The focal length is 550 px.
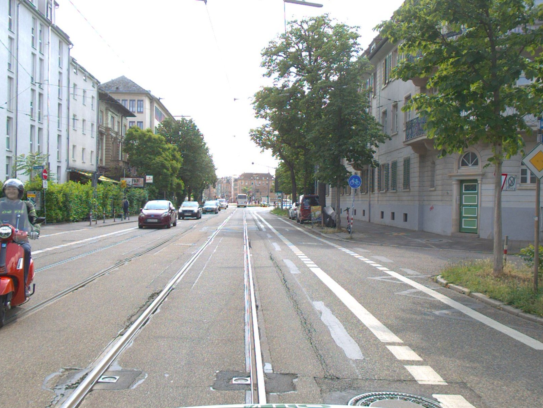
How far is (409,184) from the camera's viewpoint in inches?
1205

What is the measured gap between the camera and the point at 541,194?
75.6 ft

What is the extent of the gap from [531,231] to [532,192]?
155 centimetres

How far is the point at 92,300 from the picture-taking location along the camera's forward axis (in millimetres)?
8292

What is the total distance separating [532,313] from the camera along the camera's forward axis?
8.07m

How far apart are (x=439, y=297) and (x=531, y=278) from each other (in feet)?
7.72

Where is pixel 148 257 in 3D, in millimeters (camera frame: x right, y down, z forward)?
(-3237, 1349, 14311)

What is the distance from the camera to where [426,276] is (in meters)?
12.1

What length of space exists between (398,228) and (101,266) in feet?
69.3

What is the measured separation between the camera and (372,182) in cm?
3974

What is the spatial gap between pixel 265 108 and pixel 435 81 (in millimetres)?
25784

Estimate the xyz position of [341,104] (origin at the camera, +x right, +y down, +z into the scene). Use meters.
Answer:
(3.49, -4.68, 27.32)

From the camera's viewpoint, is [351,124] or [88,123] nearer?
[351,124]

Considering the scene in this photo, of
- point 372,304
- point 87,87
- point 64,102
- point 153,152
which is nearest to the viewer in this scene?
point 372,304

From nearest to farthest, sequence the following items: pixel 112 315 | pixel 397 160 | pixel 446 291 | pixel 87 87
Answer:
1. pixel 112 315
2. pixel 446 291
3. pixel 397 160
4. pixel 87 87

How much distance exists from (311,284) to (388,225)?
986 inches

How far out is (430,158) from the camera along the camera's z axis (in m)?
27.8

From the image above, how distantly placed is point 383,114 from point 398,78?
25.2 meters

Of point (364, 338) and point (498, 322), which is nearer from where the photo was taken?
point (364, 338)

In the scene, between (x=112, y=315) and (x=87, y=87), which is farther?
(x=87, y=87)

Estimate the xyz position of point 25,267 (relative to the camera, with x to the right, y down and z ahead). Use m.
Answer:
(-3.08, 0.75, 6.79)

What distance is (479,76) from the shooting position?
10467 mm

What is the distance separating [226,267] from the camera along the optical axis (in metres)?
12.7
